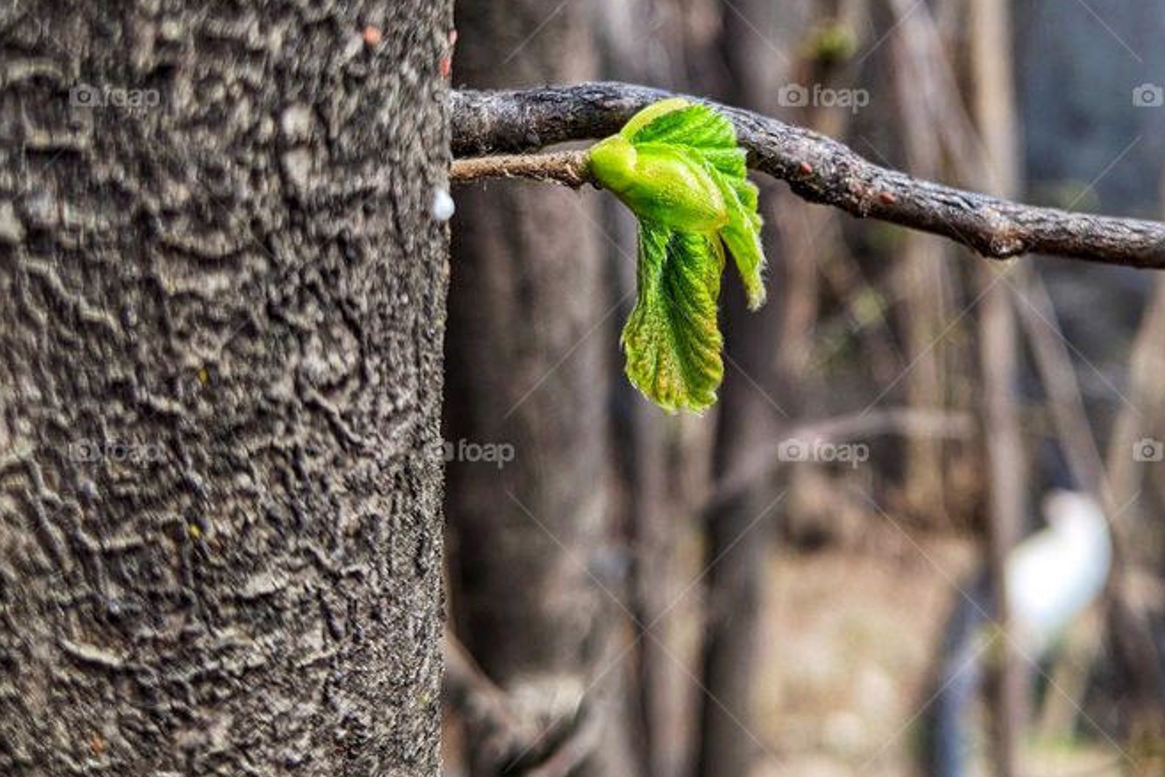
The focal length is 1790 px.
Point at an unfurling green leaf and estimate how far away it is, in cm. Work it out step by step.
Pixel: (681, 242)
Endpoints: (678, 100), (685, 408)
Size in pixels = √((685 - 678)² + (408 - 100)²) = 308 px
Actual size ≈ 3.4 cm
Distance = focal length · actual size / size in pixels = 1790 · 3.4 / 308 = 19.8 cm
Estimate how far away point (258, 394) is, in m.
0.17
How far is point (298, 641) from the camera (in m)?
0.18
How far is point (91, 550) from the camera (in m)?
0.17
